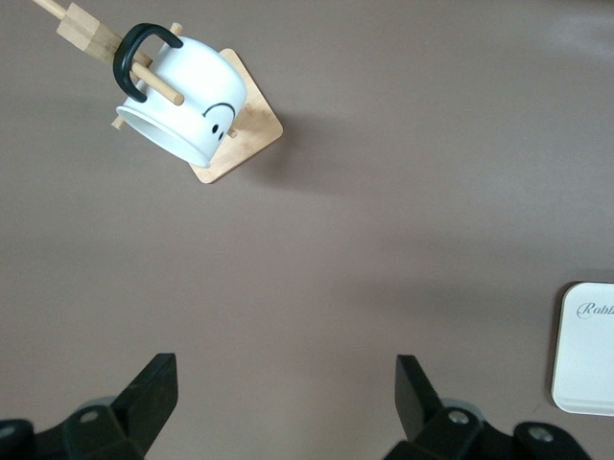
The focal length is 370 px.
From the lens, the handle located at <139, 33> is about 11.3 inches away.
From the lens, the cup located at <190, 129> is about 12.3 inches away.
Looking through the wrist camera, the vertical separation between the gripper's forward line and the handle located at <139, 33> is 8.2 inches up.
The off-center distance of the handle located at <139, 33> from the gripper centerline is 4.9 inches to the left.
To be in line with the cup located at <190, 129>, the fingertips should slide 3.6 inches to the left.
